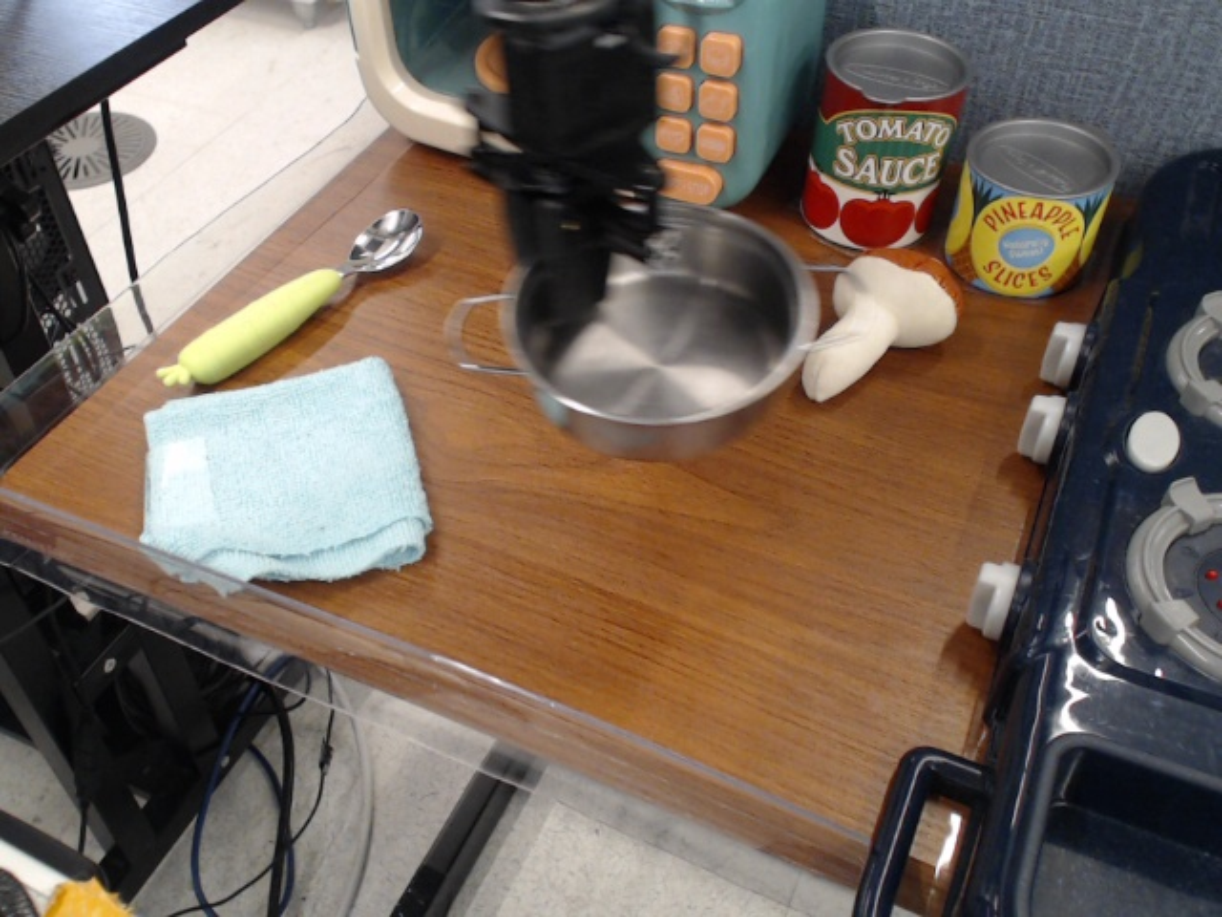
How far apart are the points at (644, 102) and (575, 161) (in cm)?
3.7
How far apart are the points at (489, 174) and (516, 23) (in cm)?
8.3
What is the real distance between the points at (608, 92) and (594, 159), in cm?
2.4
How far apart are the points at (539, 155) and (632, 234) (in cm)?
4.1
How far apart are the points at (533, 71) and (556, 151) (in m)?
0.026
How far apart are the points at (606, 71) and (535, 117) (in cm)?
2.7
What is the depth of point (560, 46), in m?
0.354
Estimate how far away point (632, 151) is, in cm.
37.1
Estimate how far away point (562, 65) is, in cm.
35.8
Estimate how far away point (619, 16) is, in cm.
36.4
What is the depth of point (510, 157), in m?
0.418
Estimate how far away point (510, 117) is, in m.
0.384
